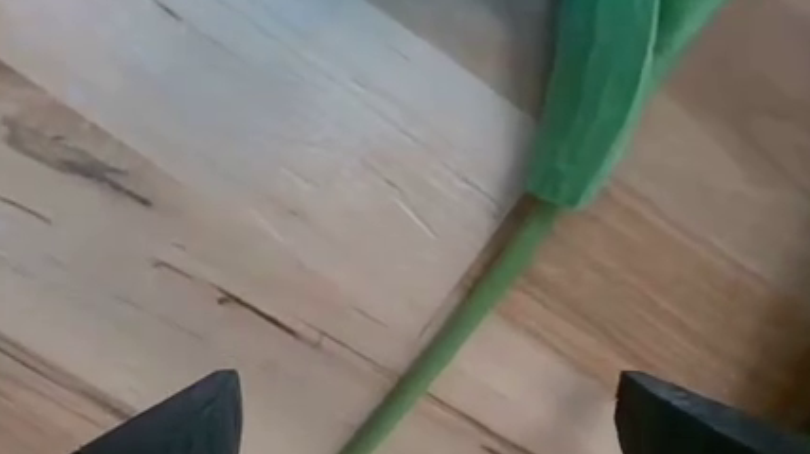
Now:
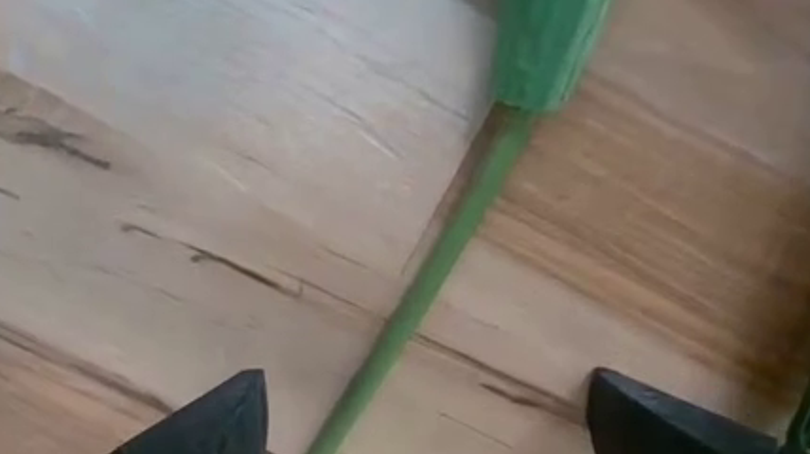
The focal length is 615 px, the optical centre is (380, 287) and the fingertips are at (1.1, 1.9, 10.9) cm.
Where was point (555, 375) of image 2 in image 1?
[552, 443]
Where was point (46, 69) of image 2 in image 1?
[102, 105]
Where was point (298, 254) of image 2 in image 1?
[324, 308]
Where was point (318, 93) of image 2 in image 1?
[365, 163]
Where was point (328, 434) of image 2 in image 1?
out of view
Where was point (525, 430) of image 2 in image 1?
out of view
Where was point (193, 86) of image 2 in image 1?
[246, 142]
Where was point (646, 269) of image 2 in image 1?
[642, 355]
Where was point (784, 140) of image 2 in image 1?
[772, 256]
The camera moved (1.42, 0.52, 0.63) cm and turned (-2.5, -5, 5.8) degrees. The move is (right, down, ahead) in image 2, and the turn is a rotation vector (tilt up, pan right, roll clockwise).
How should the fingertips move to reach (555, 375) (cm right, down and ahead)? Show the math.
In image 1: (552, 443)
Lens distortion: small
With the camera's turn undone = (552, 443) rotated by (2.5, 5, -5.8) degrees = (623, 398)
Parallax in x = 623 - 555 = 68 px
Pixels from centre = 623 - 380 = 243 px
Depth = (focal length * move right - pixels from centre * move ahead) / parallax = (615 * 1.42 - 243 * 0.63) / 68 = (873.3 - 153.09) / 68 = 720.21 / 68 = 10.6 cm
Right of the camera = (x - centre x) * depth / focal length = (555 - 380) * 10.6 / 615 = 3.0 cm
Down from the camera = (y - centre y) * depth / focal length = (375 - 287) * 10.6 / 615 = 1.5 cm
From the fingertips = (right, down, depth) - fingertips = (3.0, 1.5, 10.6) - (1.1, 1.9, 10.9) = (1.9, -0.4, -0.3) cm
Would the fingertips close on that exact spot? yes
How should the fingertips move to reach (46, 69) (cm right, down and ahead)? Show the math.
In image 1: (102, 105)
Lens distortion: small
With the camera's turn undone = (102, 105) rotated by (2.5, 5, -5.8) degrees = (144, 108)
Parallax in x = 144 - 46 = 98 px
Pixels from centre = 144 - 380 = -236 px
Depth = (focal length * move right - pixels from centre * move ahead) / parallax = (615 * 1.42 - (-236) * 0.63) / 98 = (873.3 - (-148.68)) / 98 = 1021.98 / 98 = 10.4 cm
Right of the camera = (x - centre x) * depth / focal length = (46 - 380) * 10.4 / 615 = -5.6 cm
Down from the camera = (y - centre y) * depth / focal length = (69 - 287) * 10.4 / 615 = -3.7 cm
From the fingertips = (right, down, depth) - fingertips = (-5.6, -3.7, 10.4) - (1.1, 1.9, 10.9) = (-6.7, -5.6, -0.5) cm
Would the fingertips close on that exact spot? no
